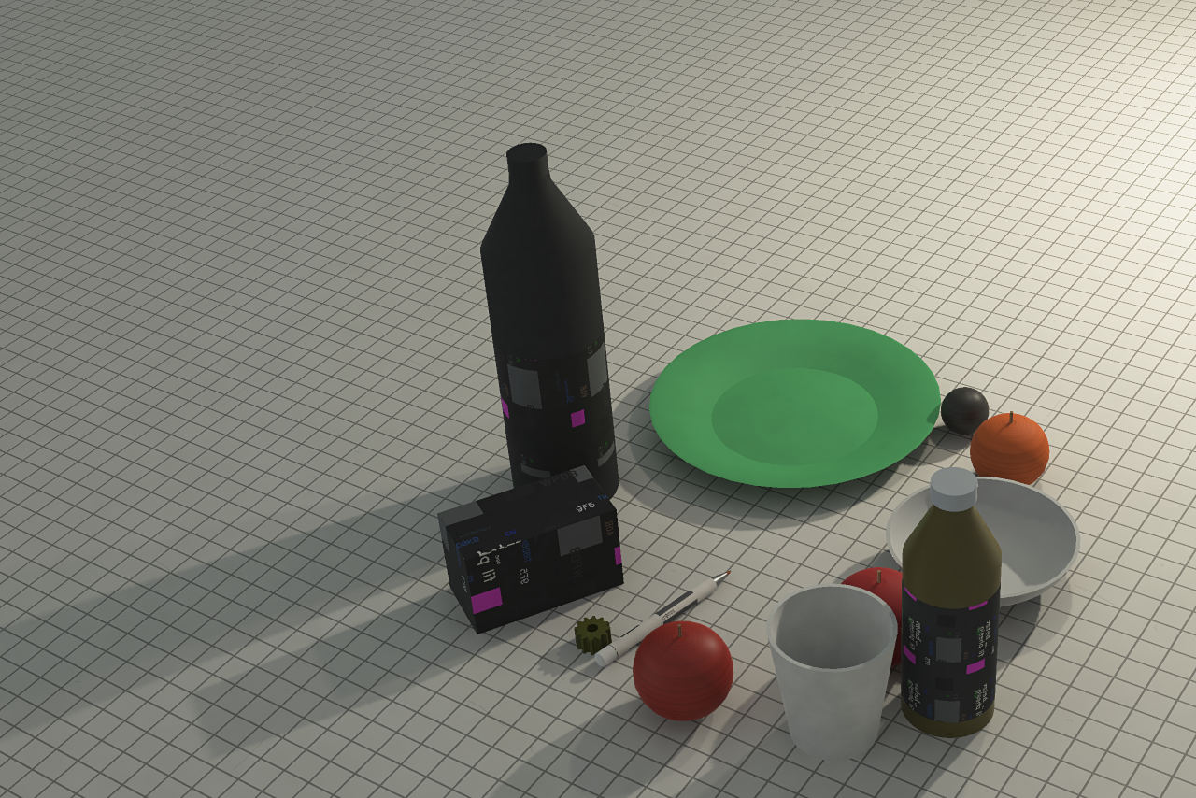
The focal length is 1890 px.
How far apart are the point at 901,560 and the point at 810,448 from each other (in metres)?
0.181

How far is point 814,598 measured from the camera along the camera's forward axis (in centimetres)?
130.2

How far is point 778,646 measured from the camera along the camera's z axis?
1.291 m

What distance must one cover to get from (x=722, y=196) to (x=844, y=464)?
48.2 cm

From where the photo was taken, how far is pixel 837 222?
74.16 inches

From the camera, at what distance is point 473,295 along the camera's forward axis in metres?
1.830

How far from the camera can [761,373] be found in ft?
5.494

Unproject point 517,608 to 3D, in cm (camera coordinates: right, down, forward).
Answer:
(-6.1, 15.9, 143.3)

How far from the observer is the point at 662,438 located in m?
1.577

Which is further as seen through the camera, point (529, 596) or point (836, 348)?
point (836, 348)

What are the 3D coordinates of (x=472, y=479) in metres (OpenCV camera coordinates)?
(-0.106, 0.068, 1.590)

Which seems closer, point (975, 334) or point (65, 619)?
point (65, 619)

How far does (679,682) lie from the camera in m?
1.299

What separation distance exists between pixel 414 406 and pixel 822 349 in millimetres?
367

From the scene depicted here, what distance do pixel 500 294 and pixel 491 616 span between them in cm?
24.3

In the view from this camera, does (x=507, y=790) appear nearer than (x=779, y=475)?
Yes

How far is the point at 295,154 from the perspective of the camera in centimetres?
210.5
